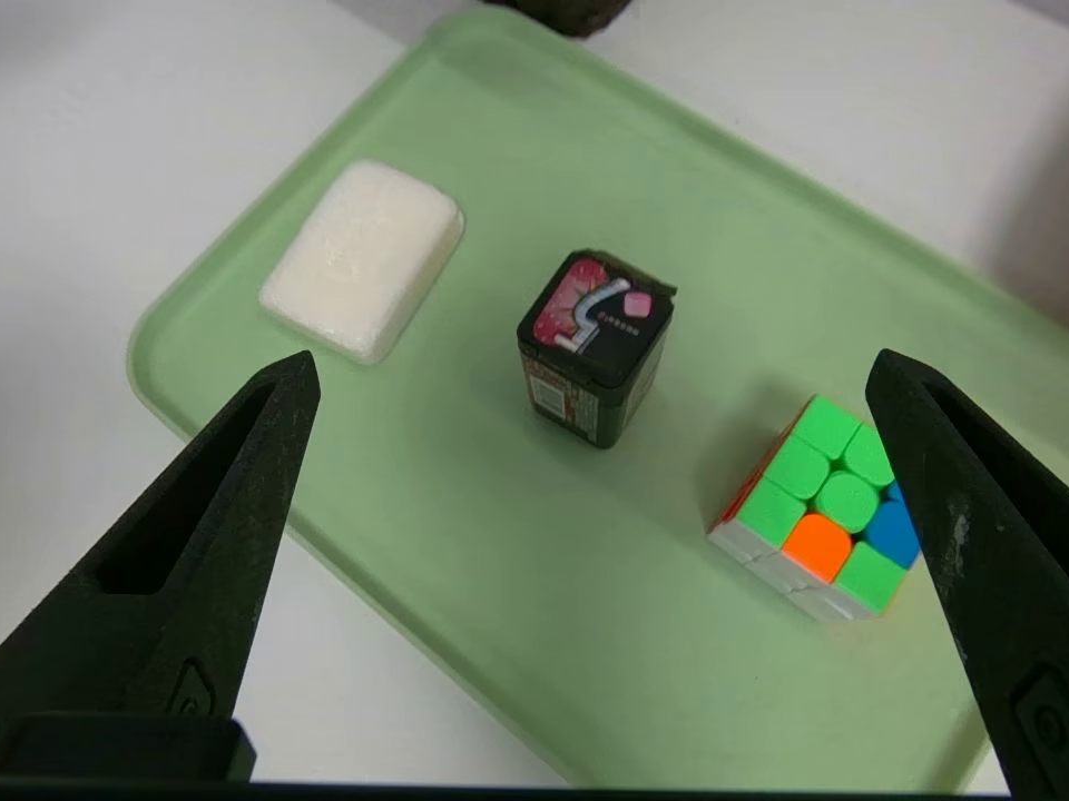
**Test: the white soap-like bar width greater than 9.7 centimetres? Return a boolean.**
False

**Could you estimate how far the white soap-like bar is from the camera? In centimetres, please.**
The white soap-like bar has a depth from the camera of 31.6 centimetres.

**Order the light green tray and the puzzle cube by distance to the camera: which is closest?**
Measured from the camera, the closer of the light green tray and the puzzle cube is the puzzle cube.

